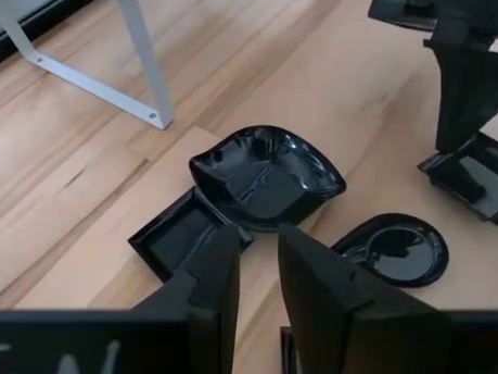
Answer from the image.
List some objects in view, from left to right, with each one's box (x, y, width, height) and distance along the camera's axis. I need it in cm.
black square plate: [128, 187, 125, 95]; 25.6 cm
black teardrop-shaped dish: [189, 126, 157, 106]; 25.8 cm
black teardrop-shaped dish: [332, 213, 117, 74]; 22.9 cm

